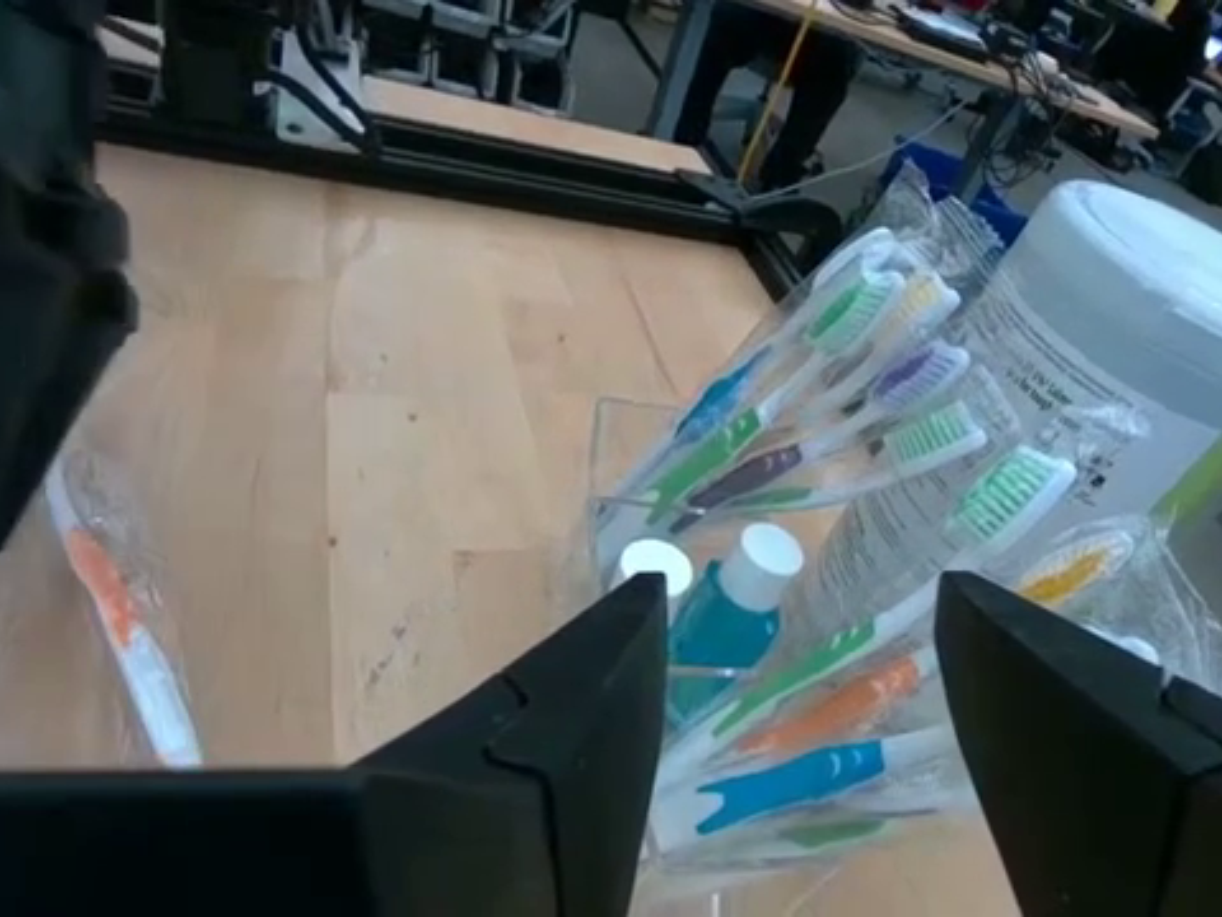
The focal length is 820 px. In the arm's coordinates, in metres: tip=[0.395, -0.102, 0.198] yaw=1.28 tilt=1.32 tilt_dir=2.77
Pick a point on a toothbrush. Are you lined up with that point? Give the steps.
Toothbrush: at (143, 663)
Where the gripper would land if lowered vertically: below the image
Gap right in the image ≈ -0.148 m
Gap up in the image ≈ 0.100 m
Image right, in the arm's axes = (cos(yaw), sin(yaw)) = (cos(1.28), sin(1.28)) = (0.287, 0.958)
Image up, in the arm's axes = (-sin(yaw), cos(yaw)) = (-0.958, 0.287)
Move = gap right * image right + gap up * image up = -0.148 * (0.287, 0.958) + 0.100 * (-0.958, 0.287) = (-0.138, -0.113) m
Goal = tip + move = (0.395, -0.102) + (-0.138, -0.113) = (0.257, -0.215) m
Distance to move = sqrt((-0.138)^2 + (-0.113)^2) = 0.178 m
Lined up (within 0.02 m)? 0.178 >= 0.02, so no
